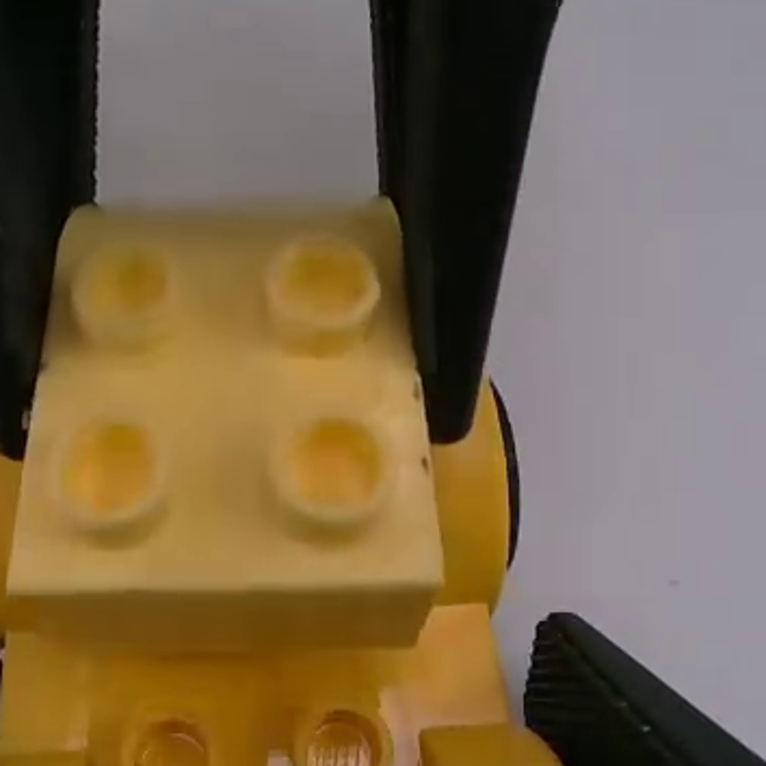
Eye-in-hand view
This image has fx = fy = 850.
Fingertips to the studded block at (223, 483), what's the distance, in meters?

roughly 0.035 meters

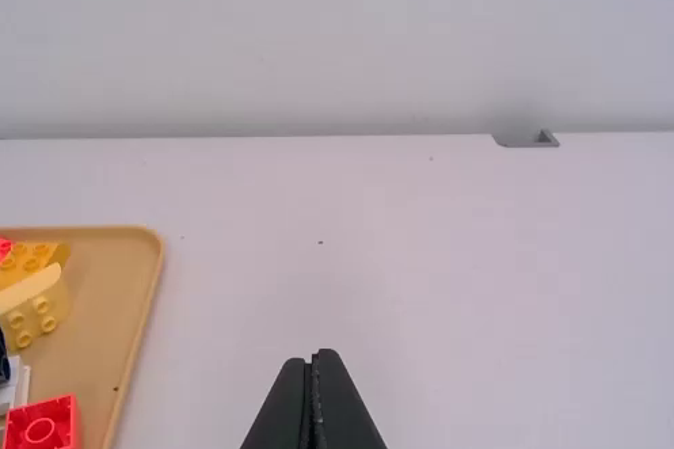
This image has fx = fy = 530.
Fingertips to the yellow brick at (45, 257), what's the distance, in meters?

roughly 0.331 meters

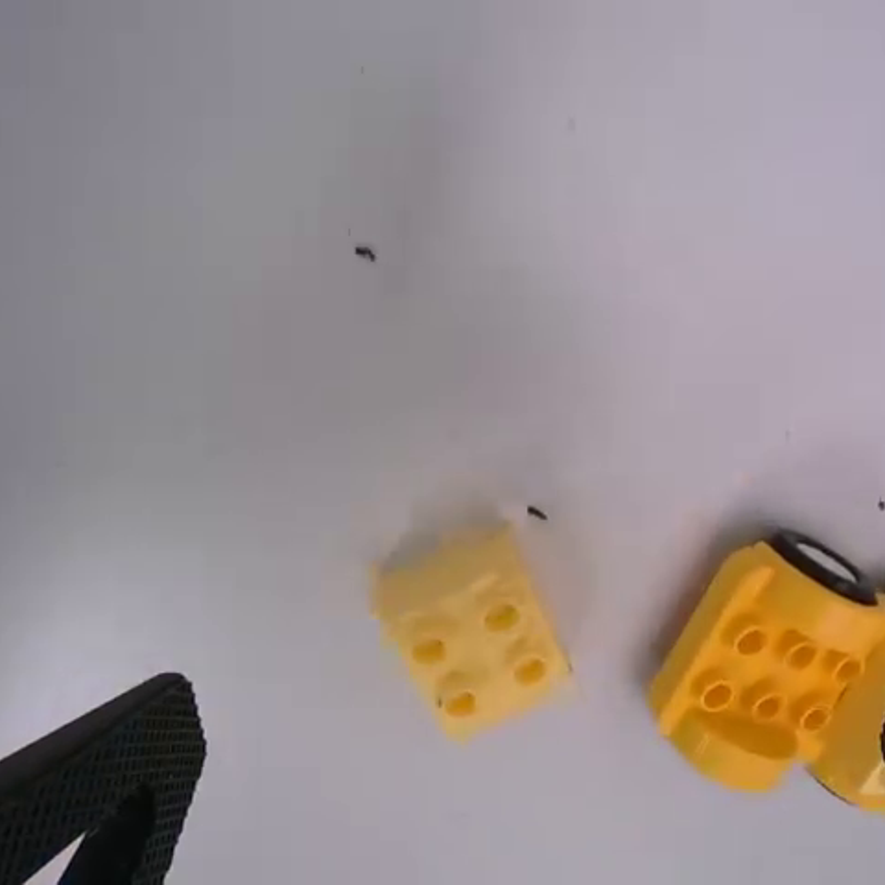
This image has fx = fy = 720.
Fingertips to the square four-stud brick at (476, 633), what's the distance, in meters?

roughly 0.055 meters

